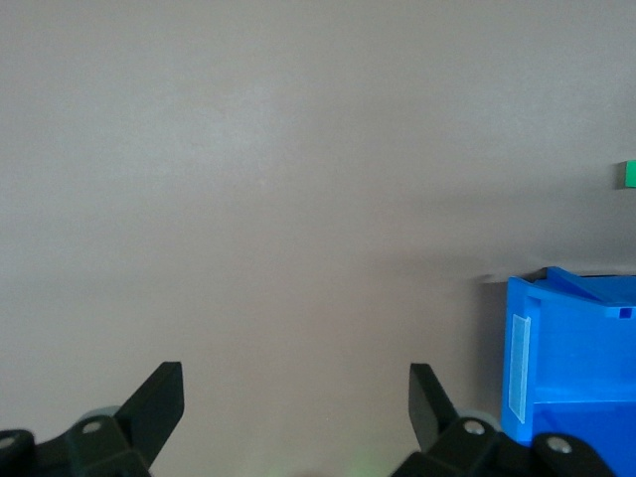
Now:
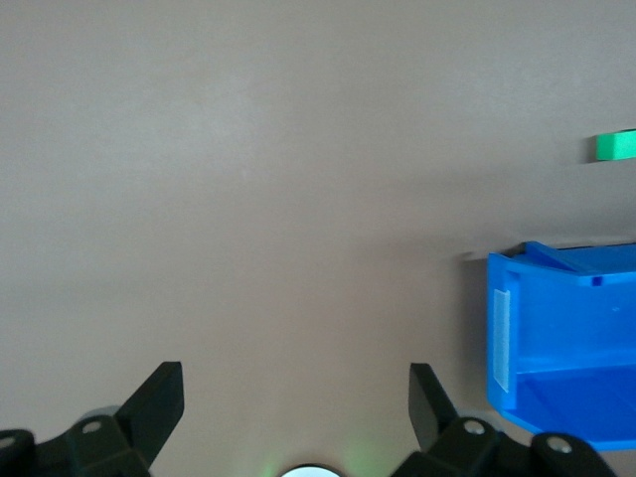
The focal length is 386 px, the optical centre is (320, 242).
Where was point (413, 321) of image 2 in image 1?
[427, 342]
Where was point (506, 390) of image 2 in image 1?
[522, 420]
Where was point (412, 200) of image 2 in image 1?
[432, 218]
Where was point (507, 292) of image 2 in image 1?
[527, 318]
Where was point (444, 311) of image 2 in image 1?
[460, 334]
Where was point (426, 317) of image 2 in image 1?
[441, 339]
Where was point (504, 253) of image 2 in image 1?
[525, 278]
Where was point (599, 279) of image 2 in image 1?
[628, 311]
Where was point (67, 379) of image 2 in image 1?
[72, 381]
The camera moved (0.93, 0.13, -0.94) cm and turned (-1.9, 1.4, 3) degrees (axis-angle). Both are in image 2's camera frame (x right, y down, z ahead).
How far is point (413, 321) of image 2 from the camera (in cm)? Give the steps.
Match in image 1: (427, 342)
Lens distortion: small
With the camera's turn undone = (427, 342) rotated by (1.9, -1.4, -3) degrees = (421, 322)
Parallax in x = 421 - 413 = 8 px, too small to triangulate
Depth by eye: about 60.8 cm
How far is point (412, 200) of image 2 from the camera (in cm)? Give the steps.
Match in image 1: (432, 218)
Lens distortion: small
With the camera's turn undone = (432, 218) rotated by (1.9, -1.4, -3) degrees = (420, 200)
Parallax in x = 420 - 412 = 8 px, too small to triangulate
Depth by eye: about 56.3 cm
